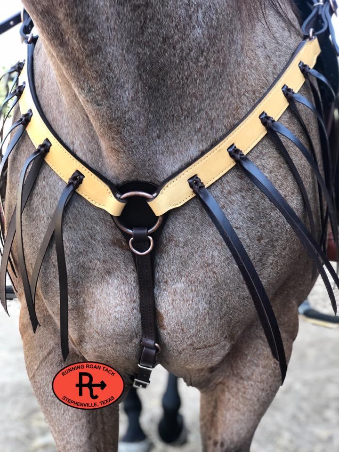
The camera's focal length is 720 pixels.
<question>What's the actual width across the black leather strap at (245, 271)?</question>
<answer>19 millimetres</answer>
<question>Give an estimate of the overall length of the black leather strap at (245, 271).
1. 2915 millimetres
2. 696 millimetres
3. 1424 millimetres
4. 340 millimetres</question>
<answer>4.</answer>
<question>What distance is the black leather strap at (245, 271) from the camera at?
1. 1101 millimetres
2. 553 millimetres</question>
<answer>1.</answer>
